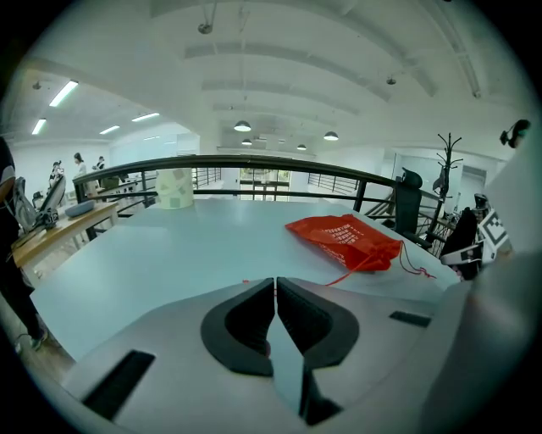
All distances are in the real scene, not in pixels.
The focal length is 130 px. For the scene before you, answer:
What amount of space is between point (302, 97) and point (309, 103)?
1.199 ft

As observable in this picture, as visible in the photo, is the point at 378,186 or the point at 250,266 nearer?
the point at 250,266

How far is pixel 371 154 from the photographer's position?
3.47m

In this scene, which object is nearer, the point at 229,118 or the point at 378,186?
the point at 378,186

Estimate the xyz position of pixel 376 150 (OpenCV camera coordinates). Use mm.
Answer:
(3419, -2122, 3257)

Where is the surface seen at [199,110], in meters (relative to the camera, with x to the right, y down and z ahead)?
(-2.346, -3.364, 3.107)

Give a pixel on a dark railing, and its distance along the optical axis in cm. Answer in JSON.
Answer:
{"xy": [254, 164], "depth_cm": 76.6}

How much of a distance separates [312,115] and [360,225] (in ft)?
18.05

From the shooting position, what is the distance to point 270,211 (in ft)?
1.91

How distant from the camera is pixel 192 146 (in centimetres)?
417.2

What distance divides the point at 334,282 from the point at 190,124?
4.88 m

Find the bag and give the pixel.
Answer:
[343, 238]

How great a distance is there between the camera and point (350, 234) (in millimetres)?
347

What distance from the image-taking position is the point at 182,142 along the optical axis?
13.043ft

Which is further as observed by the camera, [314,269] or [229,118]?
[229,118]

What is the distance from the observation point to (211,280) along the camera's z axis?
201 millimetres

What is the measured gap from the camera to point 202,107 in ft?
10.37

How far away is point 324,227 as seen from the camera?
1.240 ft

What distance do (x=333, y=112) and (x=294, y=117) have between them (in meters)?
1.49
